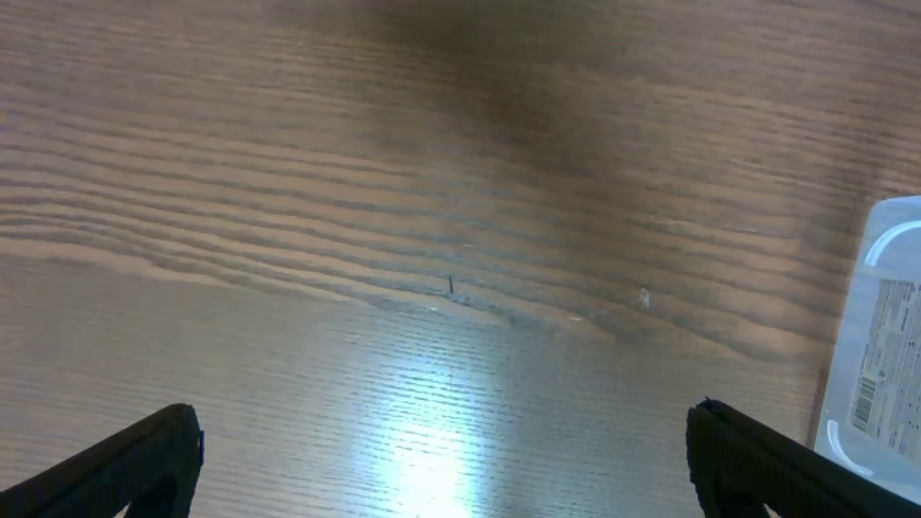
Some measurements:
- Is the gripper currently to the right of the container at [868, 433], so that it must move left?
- nope
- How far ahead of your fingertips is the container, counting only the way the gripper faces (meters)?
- about 0.101 m
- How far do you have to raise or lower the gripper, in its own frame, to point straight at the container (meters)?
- down 0.109 m
